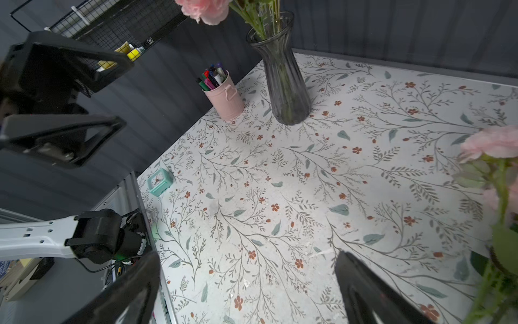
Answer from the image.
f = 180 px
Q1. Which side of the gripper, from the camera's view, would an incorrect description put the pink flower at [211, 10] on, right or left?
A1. right

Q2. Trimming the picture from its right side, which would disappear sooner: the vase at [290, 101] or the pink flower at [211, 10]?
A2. the vase

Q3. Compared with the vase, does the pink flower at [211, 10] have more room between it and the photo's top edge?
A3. no

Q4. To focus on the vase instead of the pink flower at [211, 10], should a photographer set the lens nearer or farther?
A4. farther

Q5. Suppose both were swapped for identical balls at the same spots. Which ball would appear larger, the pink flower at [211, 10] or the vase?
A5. the pink flower

